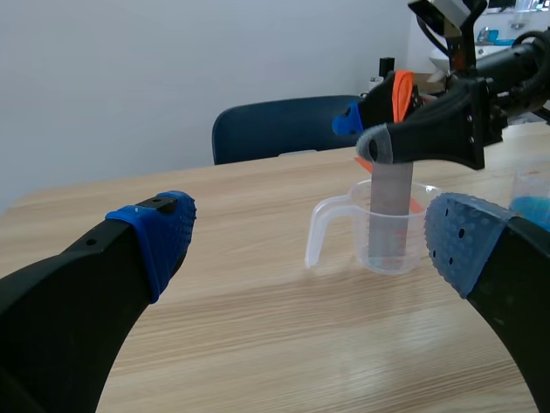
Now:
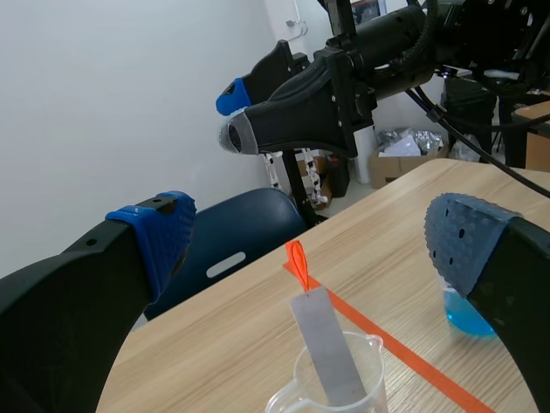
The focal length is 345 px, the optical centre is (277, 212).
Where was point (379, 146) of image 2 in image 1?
hidden
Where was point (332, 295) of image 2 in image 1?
hidden
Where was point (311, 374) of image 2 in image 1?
[361, 205]
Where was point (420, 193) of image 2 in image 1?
[518, 142]
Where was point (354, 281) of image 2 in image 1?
[421, 182]
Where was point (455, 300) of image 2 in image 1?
[524, 198]
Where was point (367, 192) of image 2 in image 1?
hidden
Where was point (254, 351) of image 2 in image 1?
[308, 201]
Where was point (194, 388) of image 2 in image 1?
[248, 209]
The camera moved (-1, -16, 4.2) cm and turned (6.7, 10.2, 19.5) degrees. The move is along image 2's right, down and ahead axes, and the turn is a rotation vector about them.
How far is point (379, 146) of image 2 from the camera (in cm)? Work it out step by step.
Same point in image 1: hidden, so can't triangulate
Depth ≈ 267.3 cm
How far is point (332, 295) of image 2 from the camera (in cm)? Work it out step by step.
Same point in image 1: hidden, so can't triangulate
Depth ≈ 57.3 cm
